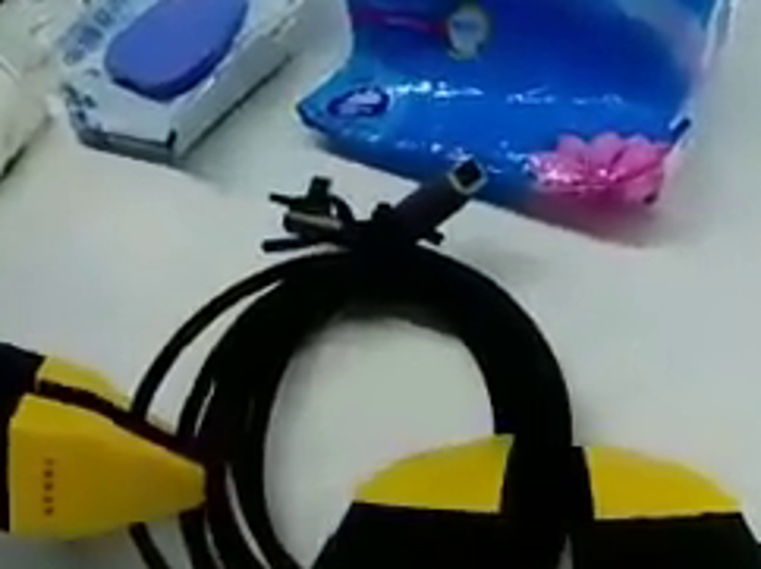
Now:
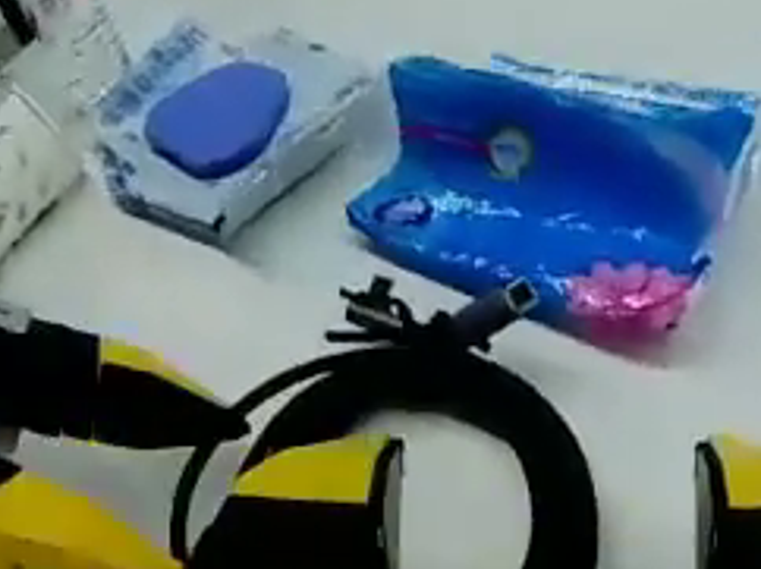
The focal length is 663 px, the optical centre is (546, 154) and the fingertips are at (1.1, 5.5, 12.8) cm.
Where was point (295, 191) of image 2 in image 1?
[250, 99]
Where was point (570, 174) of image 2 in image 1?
[534, 44]
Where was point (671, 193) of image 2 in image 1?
[642, 54]
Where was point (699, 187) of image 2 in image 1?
[673, 44]
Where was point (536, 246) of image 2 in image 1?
[498, 125]
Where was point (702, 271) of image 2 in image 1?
[681, 136]
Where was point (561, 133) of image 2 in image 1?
[519, 0]
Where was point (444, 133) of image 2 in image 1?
[397, 17]
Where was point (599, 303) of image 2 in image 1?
[567, 179]
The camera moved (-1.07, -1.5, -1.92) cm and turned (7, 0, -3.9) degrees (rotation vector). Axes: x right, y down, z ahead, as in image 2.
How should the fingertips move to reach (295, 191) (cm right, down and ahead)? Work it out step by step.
In image 1: (250, 99)
Lens distortion: too large to triangulate
Depth ≈ 26.4 cm
Right of the camera ≈ -10.6 cm
Down from the camera ≈ 1.5 cm
From the fingertips = (right, down, depth) - fingertips = (-10.6, 1.5, 26.4) - (1.1, 5.5, 12.8) = (-11.7, -4.0, 13.6) cm
Would the fingertips close on that exact spot? no
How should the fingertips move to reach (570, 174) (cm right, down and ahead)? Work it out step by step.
In image 1: (534, 44)
Lens distortion: small
Corrected for the turn = (534, 44) rotated by (-7, 0, 3.9) degrees = (539, 125)
Shift in y = 125 - 174 = -49 px
Pixels from centre = 125 - 154 = -29 px
Depth = (focal length * move down - pixels from centre * move ahead) / shift = (663 * (-1.5) - (-29) * (-1.92)) / (-49) = (-994.5 - 55.68) / (-49) = -1050.18 / (-49) = 21.4 cm
Right of the camera = (x - centre x) * depth / focal length = (570 - 546) * 21.4 / 663 = 0.8 cm
Down from the camera = (y - centre y) * depth / focal length = (174 - 154) * 21.4 / 663 = 0.6 cm
From the fingertips = (right, down, depth) - fingertips = (0.8, 0.6, 21.4) - (1.1, 5.5, 12.8) = (-0.3, -4.9, 8.6) cm
Would the fingertips close on that exact spot? no
